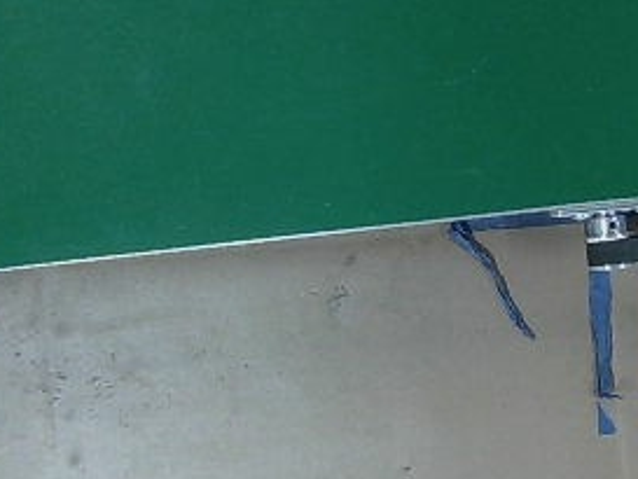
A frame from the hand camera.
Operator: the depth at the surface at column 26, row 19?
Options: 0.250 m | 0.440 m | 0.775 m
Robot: 0.440 m
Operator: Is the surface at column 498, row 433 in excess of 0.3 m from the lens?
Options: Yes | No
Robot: Yes
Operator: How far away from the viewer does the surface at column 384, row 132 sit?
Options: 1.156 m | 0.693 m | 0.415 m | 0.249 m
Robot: 0.415 m
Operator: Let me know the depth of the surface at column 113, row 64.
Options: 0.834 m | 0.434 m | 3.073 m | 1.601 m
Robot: 0.434 m
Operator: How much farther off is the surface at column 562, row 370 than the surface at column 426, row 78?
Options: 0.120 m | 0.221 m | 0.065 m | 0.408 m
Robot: 0.065 m
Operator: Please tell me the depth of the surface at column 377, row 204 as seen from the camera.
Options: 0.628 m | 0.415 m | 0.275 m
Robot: 0.415 m
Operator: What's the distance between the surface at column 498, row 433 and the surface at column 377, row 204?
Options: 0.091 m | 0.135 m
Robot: 0.135 m
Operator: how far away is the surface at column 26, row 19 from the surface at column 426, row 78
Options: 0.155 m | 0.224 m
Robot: 0.155 m
